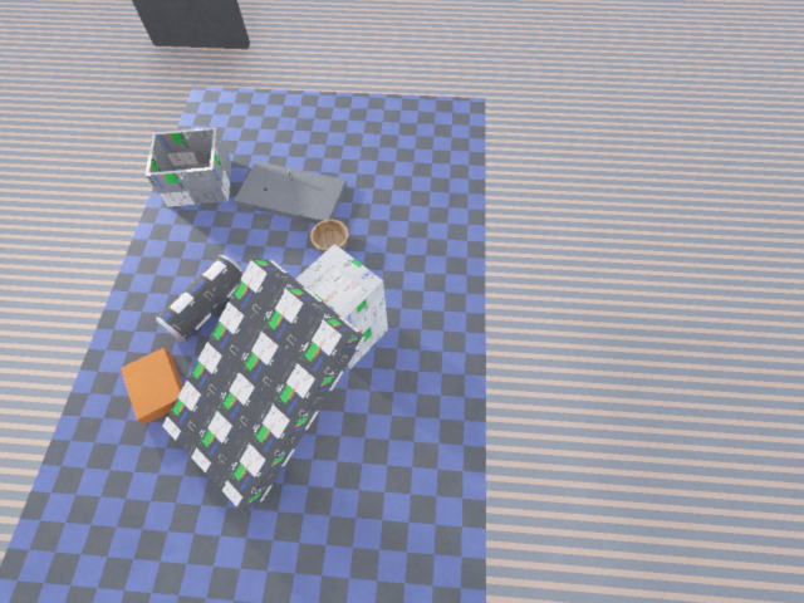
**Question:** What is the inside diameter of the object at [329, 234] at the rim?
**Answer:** about 5.3 cm

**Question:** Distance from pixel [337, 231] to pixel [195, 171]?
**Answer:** about 24.1 cm

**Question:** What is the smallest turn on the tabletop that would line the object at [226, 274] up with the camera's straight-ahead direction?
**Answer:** about 37 deg

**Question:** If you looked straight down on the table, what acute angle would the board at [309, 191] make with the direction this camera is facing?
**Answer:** about 73 deg

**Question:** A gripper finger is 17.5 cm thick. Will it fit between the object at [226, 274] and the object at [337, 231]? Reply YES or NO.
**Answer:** NO

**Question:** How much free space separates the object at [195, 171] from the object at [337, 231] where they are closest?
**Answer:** about 17.5 cm

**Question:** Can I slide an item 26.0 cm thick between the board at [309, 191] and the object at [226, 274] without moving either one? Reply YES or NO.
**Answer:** NO

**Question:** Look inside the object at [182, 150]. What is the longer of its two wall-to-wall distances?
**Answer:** about 9.6 cm

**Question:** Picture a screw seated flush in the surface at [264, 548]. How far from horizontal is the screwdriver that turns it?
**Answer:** about 90 deg

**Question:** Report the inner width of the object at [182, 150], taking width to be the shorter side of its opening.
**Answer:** about 8.5 cm

